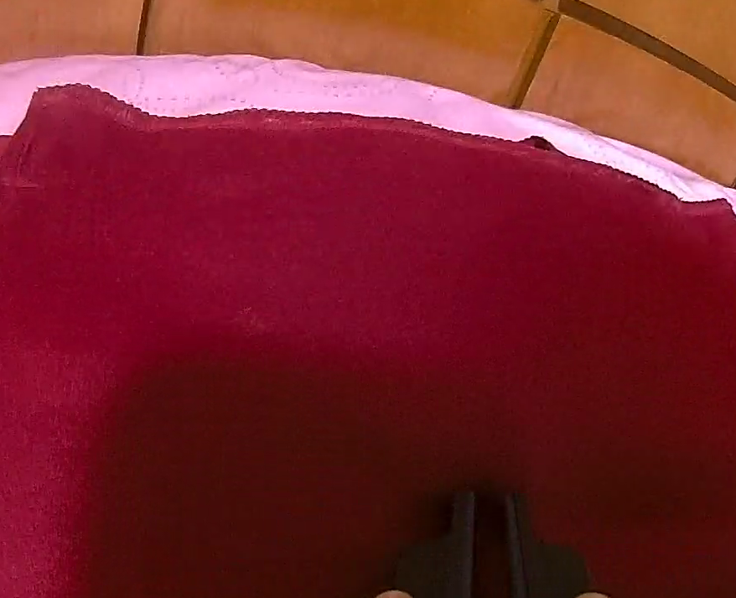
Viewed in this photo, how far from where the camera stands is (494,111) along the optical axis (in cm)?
40.7

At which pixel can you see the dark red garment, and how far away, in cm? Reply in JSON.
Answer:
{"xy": [329, 341], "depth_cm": 13.3}

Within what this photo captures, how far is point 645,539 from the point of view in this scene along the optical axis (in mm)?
104

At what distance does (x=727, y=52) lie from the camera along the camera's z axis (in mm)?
472

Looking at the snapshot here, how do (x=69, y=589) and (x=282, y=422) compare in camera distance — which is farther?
(x=282, y=422)

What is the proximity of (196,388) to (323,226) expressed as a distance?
0.244 ft

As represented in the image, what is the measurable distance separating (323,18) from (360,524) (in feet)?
1.575

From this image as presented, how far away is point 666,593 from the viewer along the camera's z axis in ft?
0.308

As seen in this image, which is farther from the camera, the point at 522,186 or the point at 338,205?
the point at 522,186

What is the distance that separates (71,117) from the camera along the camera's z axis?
181 millimetres

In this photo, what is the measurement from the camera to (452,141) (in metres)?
0.229

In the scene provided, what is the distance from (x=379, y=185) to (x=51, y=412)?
0.448ft

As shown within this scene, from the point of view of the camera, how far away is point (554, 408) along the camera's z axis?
0.131m

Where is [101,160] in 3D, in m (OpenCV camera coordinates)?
(-0.103, -0.055, 0.173)

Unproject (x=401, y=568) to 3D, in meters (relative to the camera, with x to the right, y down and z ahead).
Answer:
(0.004, 0.045, 0.079)

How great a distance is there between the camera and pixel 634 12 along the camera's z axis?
1.481ft

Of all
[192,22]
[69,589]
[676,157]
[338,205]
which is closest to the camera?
[69,589]

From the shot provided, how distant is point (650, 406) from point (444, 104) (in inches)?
12.51
